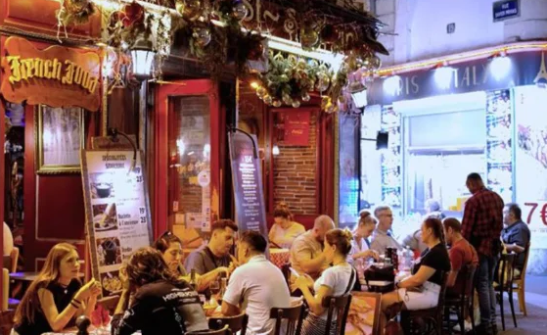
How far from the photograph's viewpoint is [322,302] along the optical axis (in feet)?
22.3

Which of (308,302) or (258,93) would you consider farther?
(258,93)

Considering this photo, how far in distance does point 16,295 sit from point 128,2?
3571 millimetres

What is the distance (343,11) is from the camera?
35.7 ft

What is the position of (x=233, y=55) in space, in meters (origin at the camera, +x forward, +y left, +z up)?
(9.25, 0.48, 1.33)

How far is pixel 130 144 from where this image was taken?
802 centimetres

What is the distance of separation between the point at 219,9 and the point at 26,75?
108 inches

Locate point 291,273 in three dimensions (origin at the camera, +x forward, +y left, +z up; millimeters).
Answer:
(8283, -188, -1127)

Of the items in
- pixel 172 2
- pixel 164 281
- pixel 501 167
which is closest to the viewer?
pixel 164 281

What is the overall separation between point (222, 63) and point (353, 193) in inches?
170

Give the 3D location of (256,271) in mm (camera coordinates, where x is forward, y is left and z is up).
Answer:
(6225, 131, -829)

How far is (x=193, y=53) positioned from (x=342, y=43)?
300 cm

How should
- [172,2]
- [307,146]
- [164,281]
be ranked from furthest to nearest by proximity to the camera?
[307,146]
[172,2]
[164,281]

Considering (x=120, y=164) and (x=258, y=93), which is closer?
(x=120, y=164)

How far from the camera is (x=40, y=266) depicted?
29.8 ft

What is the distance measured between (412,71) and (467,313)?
974 centimetres

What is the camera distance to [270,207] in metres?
13.2

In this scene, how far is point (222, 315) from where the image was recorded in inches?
244

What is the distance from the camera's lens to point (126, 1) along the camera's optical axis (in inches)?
302

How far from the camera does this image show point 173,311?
16.6ft

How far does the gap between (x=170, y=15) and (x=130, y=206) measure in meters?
2.03

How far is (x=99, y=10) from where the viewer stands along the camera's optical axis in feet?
24.7

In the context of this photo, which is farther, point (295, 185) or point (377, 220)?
point (295, 185)
